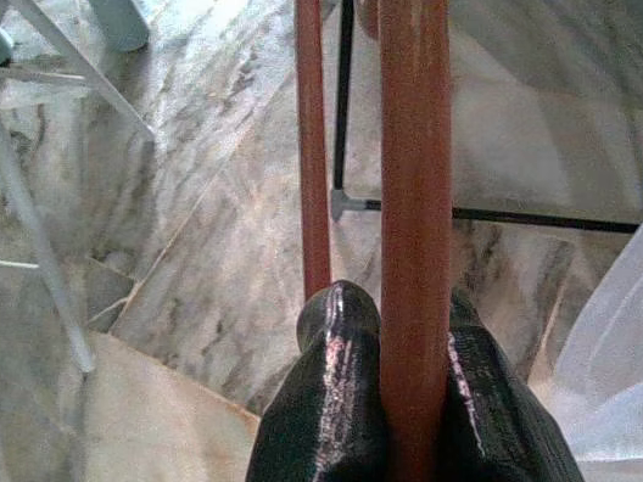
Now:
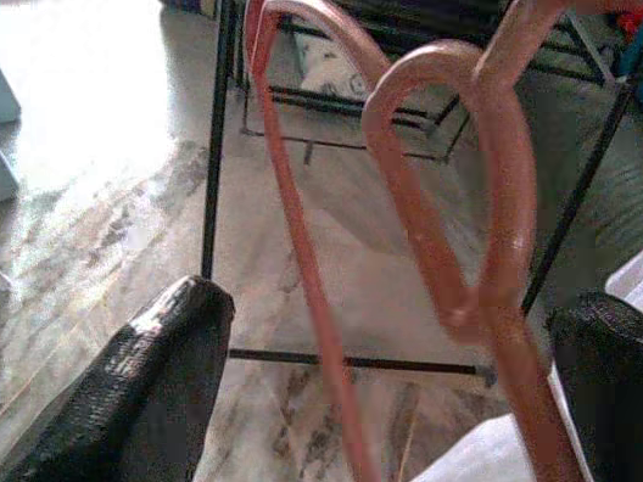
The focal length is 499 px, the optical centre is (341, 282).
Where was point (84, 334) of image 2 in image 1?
[224, 184]
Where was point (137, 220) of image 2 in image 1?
[265, 62]
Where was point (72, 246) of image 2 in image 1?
[205, 94]
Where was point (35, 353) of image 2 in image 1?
[183, 203]
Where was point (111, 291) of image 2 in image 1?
[245, 140]
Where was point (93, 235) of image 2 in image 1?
[223, 81]
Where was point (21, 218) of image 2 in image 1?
[156, 66]
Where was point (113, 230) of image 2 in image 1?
[243, 75]
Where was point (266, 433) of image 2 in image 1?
hidden
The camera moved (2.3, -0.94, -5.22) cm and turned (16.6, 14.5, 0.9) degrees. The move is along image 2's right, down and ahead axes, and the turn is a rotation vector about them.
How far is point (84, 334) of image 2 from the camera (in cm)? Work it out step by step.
Match in image 1: (224, 184)
Lens distortion: small
Corrected for the turn = (224, 184) rotated by (-16.6, -14.5, -0.9) degrees = (81, 331)
Parallax in x = 81 − 84 = -3 px, too small to triangulate
Depth ≈ 83.5 cm
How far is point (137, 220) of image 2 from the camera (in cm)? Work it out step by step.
Match in image 1: (265, 62)
Lens distortion: small
Corrected for the turn = (265, 62) rotated by (-16.6, -14.5, -0.9) degrees = (137, 212)
Parallax in y = 212 − 220 = -8 px, too small to triangulate
Depth ≈ 99.9 cm
